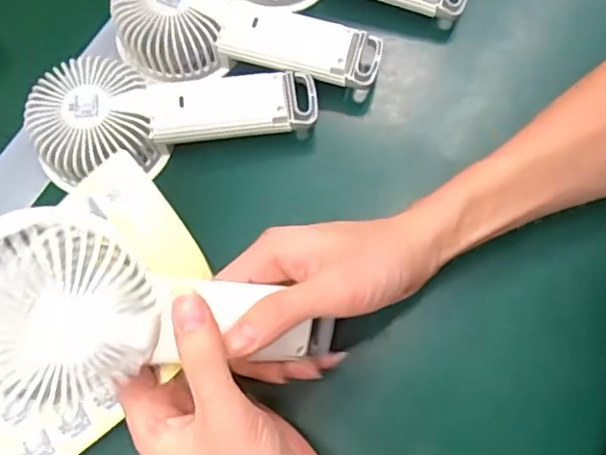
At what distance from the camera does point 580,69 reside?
1.387 feet

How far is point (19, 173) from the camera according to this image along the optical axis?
0.38 meters

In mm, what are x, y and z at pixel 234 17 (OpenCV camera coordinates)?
(-44, -135, 377)

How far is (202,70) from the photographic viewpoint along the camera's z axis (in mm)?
394

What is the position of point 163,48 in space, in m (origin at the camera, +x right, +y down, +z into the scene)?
(-0.090, -0.115, 0.379)

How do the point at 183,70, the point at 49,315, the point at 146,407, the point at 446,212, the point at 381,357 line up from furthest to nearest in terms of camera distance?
the point at 183,70, the point at 381,357, the point at 446,212, the point at 146,407, the point at 49,315

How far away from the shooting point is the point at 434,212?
12.11 inches

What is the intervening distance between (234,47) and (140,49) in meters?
0.06

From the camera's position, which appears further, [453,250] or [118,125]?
[118,125]

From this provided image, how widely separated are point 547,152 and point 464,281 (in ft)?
0.30

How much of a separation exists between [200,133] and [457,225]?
171mm

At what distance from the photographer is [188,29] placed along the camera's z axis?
1.236 feet

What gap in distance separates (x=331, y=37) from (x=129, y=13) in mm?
130

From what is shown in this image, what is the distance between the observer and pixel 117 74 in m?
0.36

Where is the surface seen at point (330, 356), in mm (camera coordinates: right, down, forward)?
(15, 72, 315)

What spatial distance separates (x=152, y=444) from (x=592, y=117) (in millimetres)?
293

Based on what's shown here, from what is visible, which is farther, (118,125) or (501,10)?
(501,10)

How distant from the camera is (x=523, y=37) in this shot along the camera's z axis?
1.382ft

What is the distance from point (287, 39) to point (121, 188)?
15.0cm

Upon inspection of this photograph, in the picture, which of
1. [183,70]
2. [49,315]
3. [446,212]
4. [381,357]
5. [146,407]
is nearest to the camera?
[49,315]

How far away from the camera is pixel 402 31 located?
419 mm

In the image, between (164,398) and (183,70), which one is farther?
(183,70)

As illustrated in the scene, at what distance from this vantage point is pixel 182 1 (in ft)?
1.23
